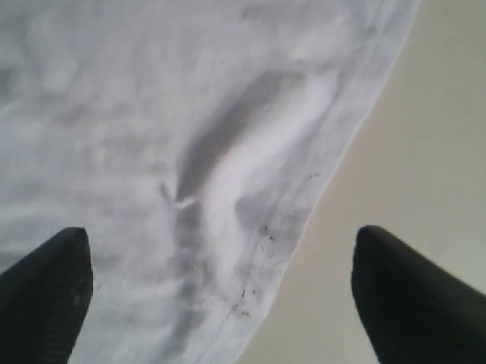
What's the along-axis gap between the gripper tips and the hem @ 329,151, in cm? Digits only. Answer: 11
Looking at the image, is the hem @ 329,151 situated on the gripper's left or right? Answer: right
